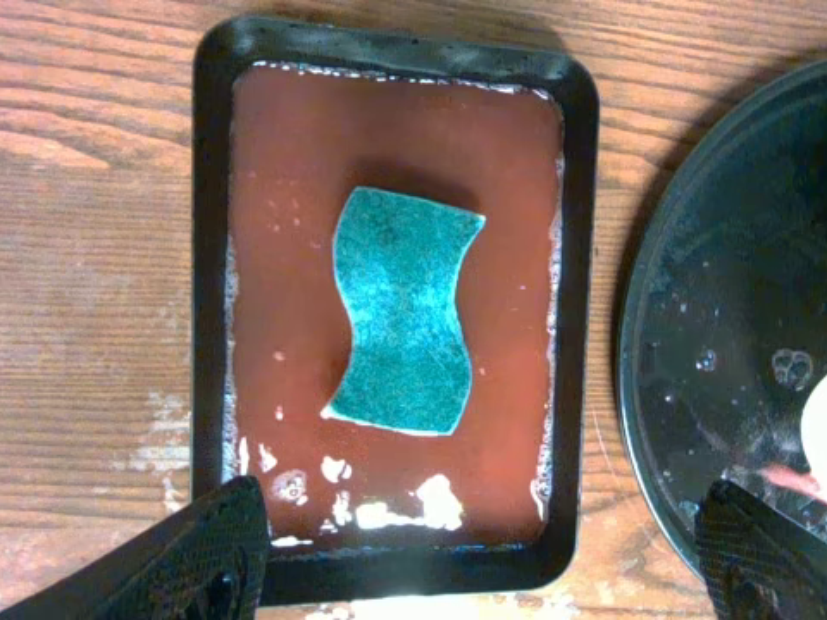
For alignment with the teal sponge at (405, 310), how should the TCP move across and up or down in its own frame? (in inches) left 1.6 in and down 2.3 in
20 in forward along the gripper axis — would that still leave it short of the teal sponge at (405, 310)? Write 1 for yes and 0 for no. 0
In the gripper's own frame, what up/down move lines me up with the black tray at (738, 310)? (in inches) down 2.9 in
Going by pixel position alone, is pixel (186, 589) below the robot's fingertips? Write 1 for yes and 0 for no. 1
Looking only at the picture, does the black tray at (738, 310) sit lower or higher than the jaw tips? higher
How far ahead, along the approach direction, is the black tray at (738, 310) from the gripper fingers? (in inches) ~9.0 in
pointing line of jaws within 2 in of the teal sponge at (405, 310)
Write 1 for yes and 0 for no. 0
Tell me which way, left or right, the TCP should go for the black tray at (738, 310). right
